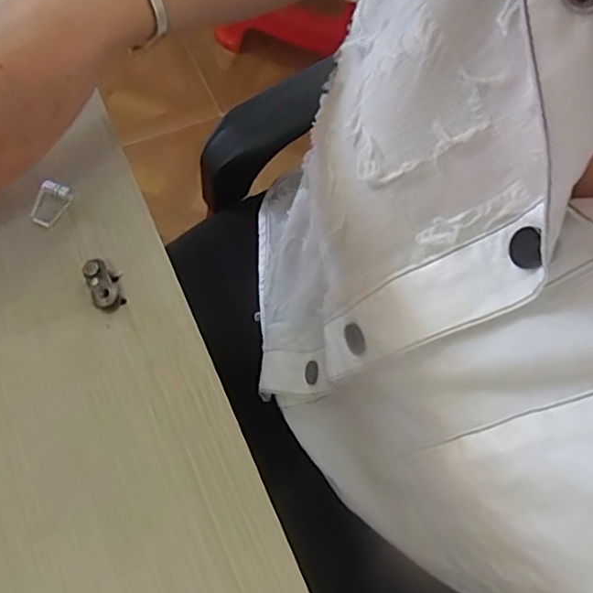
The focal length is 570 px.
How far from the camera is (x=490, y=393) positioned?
0.710ft

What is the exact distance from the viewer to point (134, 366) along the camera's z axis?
25.2cm

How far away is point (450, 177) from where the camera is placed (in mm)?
215

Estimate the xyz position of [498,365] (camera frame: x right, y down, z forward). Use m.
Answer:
(0.070, 0.024, 0.213)

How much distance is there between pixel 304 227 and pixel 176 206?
29.52 inches

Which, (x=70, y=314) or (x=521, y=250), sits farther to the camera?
(x=70, y=314)

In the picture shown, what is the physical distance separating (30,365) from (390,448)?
0.170 metres

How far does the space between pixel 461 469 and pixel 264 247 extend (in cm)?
26.7

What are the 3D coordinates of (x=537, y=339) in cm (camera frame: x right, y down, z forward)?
(8.1, 1.4, 20.5)

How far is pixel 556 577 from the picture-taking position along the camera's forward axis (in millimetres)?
210

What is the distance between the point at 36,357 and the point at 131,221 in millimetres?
81

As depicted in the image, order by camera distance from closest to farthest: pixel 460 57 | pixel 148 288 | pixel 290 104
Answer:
pixel 460 57
pixel 148 288
pixel 290 104

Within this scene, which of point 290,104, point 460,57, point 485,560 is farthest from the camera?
point 290,104

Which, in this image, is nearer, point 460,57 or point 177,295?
point 460,57

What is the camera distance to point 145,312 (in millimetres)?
262

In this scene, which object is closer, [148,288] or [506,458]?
[506,458]

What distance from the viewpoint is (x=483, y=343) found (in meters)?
0.216

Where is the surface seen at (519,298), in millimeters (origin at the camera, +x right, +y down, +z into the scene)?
(76, 0, 206)

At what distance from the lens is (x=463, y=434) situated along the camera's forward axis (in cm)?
22.3

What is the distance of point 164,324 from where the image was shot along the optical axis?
0.857ft

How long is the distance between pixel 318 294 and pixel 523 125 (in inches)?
7.52

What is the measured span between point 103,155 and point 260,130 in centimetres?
18.4

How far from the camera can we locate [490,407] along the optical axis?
0.216 meters
